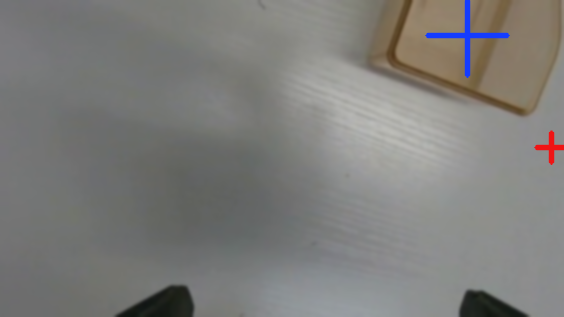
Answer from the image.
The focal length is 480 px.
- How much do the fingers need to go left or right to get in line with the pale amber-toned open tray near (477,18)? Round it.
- Right 9 cm
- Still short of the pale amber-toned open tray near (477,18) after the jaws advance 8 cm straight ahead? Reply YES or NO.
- YES
